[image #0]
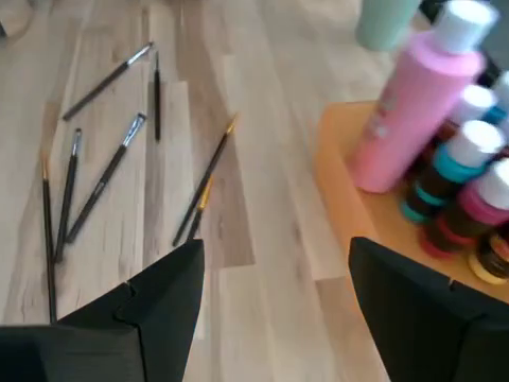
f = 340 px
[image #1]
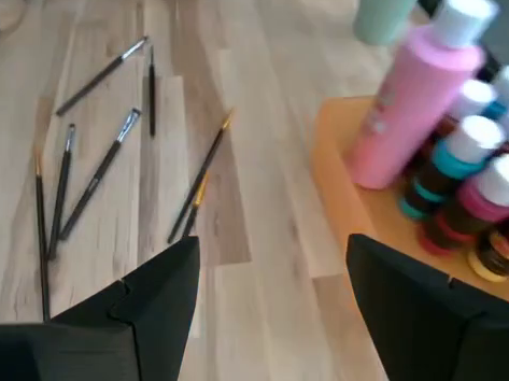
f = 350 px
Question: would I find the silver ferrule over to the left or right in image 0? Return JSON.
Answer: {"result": "left"}

